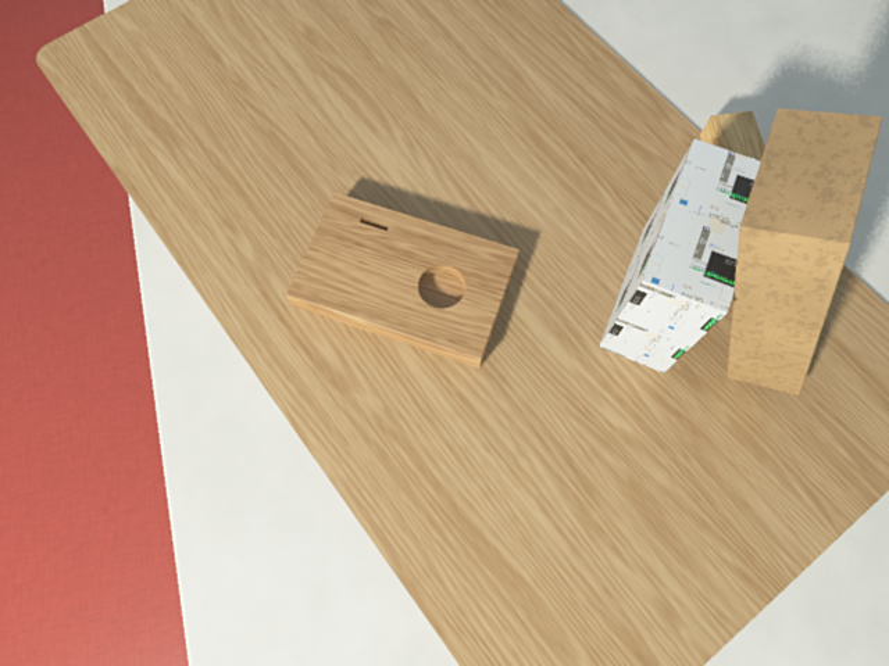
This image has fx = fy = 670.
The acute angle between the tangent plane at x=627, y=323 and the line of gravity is 0 degrees.
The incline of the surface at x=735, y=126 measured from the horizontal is 0 degrees.
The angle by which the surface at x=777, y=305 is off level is 90 degrees.
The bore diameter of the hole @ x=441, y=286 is 0.032 meters.
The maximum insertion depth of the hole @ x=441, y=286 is 0.012 meters.
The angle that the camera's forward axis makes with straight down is 20 degrees.
